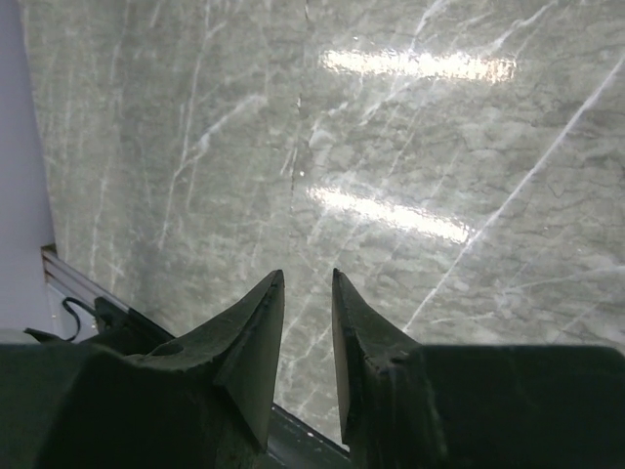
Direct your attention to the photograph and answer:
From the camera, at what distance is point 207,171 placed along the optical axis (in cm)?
38.6

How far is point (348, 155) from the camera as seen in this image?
0.290m

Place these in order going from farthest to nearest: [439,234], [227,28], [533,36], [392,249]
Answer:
[227,28], [392,249], [439,234], [533,36]

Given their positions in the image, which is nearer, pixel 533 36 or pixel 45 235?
pixel 533 36

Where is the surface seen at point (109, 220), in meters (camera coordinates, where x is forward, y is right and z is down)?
(0.527, -0.291, -0.017)

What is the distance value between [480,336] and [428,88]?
0.561 ft

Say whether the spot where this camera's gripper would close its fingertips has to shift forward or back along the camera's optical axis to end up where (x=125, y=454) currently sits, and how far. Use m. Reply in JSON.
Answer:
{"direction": "back", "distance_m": 0.109}

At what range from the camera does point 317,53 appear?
0.933 feet

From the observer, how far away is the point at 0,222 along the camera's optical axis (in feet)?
2.075

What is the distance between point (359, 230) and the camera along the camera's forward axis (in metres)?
0.300

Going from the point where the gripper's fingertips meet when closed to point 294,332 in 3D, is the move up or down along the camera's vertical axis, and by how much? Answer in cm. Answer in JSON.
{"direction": "down", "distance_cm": 7.8}

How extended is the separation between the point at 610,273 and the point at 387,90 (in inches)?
6.86

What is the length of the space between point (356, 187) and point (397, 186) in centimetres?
3.3

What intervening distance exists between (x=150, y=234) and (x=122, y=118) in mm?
142

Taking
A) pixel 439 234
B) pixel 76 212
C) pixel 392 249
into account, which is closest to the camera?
pixel 439 234

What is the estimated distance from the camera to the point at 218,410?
0.202 ft

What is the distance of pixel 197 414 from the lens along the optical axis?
0.179 ft

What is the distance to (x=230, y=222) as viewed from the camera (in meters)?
0.384

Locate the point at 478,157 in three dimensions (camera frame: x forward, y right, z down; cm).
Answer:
(23.8, 9.8, -4.7)

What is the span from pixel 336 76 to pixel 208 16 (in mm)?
146

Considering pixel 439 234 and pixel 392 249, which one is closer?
pixel 439 234

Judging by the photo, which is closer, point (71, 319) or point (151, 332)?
point (151, 332)

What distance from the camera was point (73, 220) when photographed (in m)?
0.594

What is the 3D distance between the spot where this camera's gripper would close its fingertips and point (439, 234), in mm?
146

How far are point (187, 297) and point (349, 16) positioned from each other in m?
0.352

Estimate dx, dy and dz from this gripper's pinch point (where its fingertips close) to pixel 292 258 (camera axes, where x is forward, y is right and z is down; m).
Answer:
(0.198, -0.020, 0.005)

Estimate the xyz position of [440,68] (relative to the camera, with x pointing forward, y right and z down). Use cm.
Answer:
(23.8, 7.5, -10.2)
